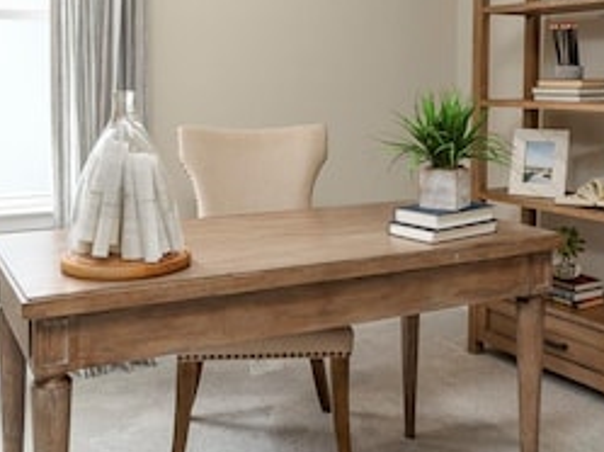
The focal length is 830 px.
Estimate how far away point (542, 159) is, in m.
3.35
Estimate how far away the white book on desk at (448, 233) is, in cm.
203.7
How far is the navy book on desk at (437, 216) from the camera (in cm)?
204.9
